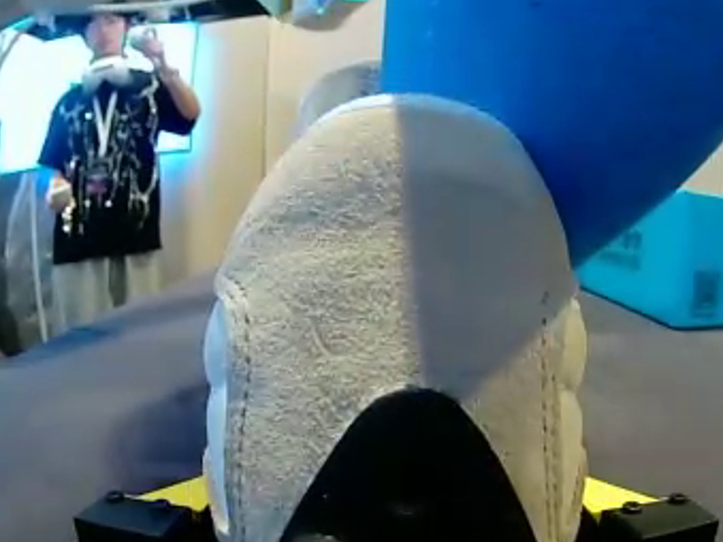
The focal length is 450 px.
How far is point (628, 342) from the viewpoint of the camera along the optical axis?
33.9 cm

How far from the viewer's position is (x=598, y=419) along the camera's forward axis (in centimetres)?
21.1

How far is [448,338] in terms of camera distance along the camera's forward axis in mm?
63

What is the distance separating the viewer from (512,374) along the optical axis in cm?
6.4

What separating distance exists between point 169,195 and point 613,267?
1.96 m

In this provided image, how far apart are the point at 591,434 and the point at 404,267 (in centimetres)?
19.1

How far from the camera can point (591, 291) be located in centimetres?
56.4

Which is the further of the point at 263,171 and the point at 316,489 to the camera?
the point at 263,171

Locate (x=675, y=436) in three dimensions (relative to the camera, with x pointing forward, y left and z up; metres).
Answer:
(0.179, -0.161, -0.083)

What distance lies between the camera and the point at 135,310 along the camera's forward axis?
0.51 meters

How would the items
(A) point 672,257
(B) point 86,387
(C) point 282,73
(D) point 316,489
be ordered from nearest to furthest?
(D) point 316,489, (B) point 86,387, (A) point 672,257, (C) point 282,73

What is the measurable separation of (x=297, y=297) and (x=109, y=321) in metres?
0.48

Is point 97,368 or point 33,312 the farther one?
point 33,312

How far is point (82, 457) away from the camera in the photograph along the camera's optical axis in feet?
0.58

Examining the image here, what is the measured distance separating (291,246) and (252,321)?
0.01 m

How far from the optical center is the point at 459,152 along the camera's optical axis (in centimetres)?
6.7

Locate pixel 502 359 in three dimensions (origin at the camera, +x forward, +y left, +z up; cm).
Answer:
(6.4, -2.1, -1.3)

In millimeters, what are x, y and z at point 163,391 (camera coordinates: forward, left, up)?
(265, 130, -75)

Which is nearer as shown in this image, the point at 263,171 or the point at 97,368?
the point at 97,368

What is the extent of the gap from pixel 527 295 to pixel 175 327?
0.42 m

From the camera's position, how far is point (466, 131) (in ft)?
0.23

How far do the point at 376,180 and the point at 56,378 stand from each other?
332 millimetres

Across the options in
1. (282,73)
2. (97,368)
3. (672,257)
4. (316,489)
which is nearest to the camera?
(316,489)
